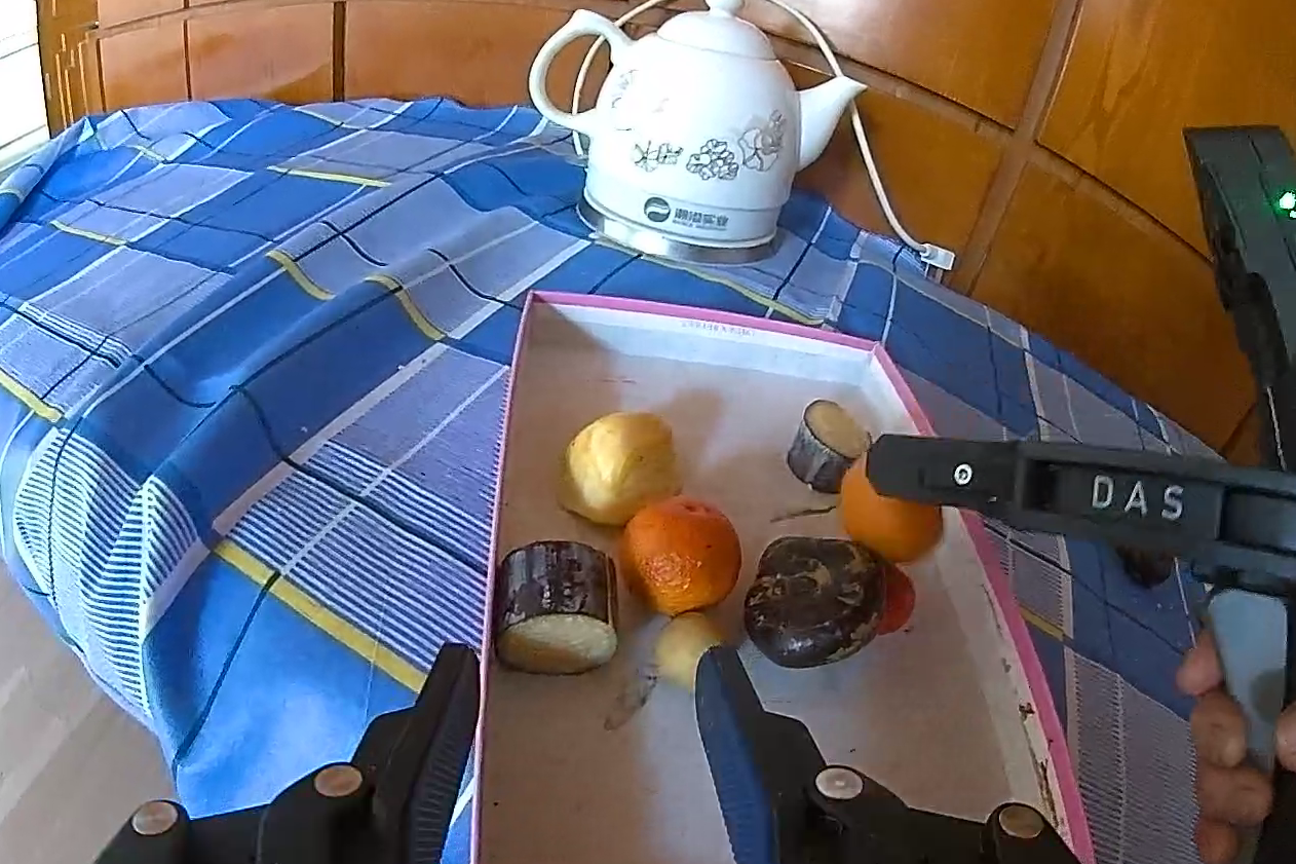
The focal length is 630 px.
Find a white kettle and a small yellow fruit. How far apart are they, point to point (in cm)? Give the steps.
White kettle: at (700, 127), depth: about 34.1 cm
Small yellow fruit: at (620, 466), depth: about 21.8 cm
Difference in the image plane: about 22.7 cm
Depth difference = 34.1 - 21.8 = 12.3 cm
Straight-line distance = sqrt(difference in the image plane^2 + depth difference^2) = sqrt(22.7^2 + 12.3^2) = 25.8 cm
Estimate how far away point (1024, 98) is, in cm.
35.9
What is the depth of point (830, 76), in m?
0.44
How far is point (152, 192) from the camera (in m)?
0.44
